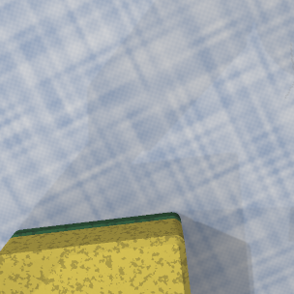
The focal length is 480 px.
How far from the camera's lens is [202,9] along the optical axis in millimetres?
154

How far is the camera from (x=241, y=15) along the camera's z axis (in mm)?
155

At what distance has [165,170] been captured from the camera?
0.164m

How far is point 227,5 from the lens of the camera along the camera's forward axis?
0.154 m

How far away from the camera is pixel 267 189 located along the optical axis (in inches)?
6.51

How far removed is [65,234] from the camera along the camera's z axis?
0.516ft

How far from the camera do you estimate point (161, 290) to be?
14.6cm

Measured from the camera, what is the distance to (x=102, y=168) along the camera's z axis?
165mm
